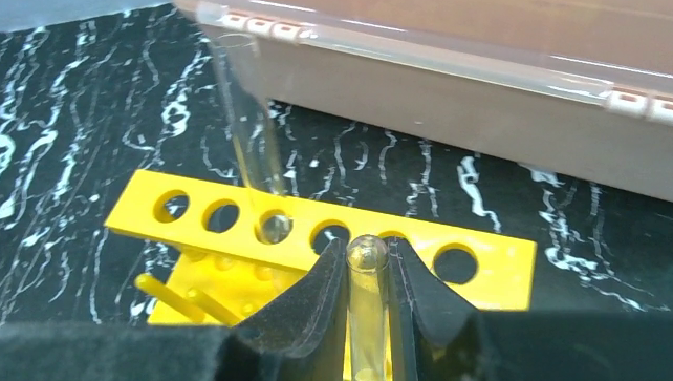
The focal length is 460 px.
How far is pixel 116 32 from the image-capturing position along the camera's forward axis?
20.58 inches

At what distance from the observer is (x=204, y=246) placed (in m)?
0.243

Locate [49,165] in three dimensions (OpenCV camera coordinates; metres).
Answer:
(-0.257, -0.023, 0.430)

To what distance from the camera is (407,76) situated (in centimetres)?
28.9

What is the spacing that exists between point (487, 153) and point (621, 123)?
0.354ft

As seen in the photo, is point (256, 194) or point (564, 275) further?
point (564, 275)

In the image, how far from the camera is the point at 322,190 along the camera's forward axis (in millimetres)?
358

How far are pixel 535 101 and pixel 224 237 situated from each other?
0.191 m

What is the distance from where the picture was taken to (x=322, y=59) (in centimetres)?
31.1

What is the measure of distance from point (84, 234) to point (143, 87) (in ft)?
0.527

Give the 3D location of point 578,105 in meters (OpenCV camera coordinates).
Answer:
(0.134, -0.047, 0.241)

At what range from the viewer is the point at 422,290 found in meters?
0.096

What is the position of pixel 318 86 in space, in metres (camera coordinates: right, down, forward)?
(-0.013, -0.079, 0.351)

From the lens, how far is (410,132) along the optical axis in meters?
0.359

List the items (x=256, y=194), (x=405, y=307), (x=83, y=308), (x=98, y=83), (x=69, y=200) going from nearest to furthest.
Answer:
(x=405, y=307), (x=256, y=194), (x=83, y=308), (x=69, y=200), (x=98, y=83)

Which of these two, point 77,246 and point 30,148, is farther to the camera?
point 30,148

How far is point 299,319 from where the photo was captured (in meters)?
0.083

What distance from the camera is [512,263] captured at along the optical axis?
20.5 centimetres

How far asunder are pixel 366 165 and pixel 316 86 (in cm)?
7.2

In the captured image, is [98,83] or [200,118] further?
[98,83]

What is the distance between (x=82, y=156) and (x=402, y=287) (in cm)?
41.1

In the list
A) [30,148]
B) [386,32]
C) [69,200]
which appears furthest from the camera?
[30,148]
